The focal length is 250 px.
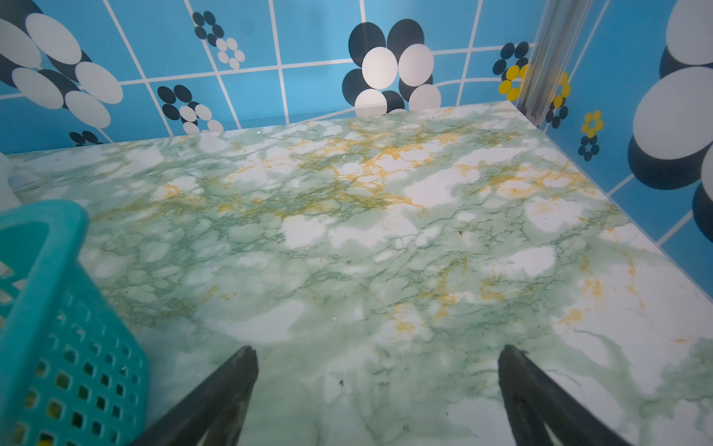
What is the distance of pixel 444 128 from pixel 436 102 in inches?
3.61

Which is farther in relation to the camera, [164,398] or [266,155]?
[266,155]

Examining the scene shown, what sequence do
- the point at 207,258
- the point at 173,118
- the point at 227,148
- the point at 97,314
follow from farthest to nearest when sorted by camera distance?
the point at 173,118, the point at 227,148, the point at 207,258, the point at 97,314

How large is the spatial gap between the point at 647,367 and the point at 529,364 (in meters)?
0.141

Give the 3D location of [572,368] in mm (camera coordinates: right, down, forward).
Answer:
(122, 89, 155)

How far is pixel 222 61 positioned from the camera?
363 millimetres

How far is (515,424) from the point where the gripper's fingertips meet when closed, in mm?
51

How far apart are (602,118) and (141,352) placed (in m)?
0.505

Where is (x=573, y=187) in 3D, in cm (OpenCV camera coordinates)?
(20.4, -2.8, 25.8)

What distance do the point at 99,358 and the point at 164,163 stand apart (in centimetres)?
29.0

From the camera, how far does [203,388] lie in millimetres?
64

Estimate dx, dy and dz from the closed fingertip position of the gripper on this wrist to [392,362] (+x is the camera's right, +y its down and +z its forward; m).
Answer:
(0.011, 0.039, 0.067)

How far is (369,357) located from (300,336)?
0.169ft

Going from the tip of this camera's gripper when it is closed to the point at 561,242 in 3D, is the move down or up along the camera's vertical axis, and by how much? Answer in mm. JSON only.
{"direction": "up", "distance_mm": 29}

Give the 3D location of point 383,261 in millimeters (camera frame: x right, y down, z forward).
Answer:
(6, 37, 214)

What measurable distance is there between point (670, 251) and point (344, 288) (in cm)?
32.4

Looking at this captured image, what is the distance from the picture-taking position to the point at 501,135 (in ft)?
1.086

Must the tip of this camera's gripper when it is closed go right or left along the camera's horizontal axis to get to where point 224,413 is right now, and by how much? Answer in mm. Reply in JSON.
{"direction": "left", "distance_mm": 45}

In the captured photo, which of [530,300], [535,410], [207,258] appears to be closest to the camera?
[535,410]

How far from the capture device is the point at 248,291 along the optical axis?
204mm

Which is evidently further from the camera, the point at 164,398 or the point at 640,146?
the point at 640,146

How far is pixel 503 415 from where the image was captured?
0.462 feet

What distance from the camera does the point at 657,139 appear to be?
0.252 m

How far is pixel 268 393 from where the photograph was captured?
6.14 inches

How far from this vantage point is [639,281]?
0.189m

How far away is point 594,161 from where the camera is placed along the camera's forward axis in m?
0.327
